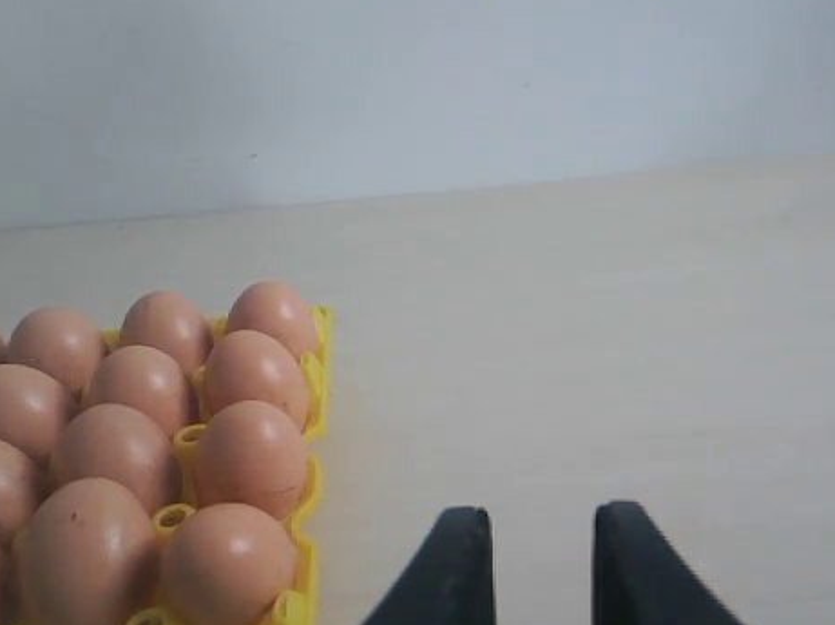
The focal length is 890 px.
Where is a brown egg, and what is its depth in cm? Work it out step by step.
Location: (87, 548)
Opposite edges: (30, 523), (139, 607)
Size in pixels = √((139 − 30)² + (607 − 523)²) = 138 px
Physical size ≈ 4.6 cm
Distance from the camera = focal length × physical size / size in pixels = 890 × 4.6 / 138 = 29.7 cm
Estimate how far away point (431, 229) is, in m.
0.646
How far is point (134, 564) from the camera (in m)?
0.305
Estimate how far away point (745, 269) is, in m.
0.575
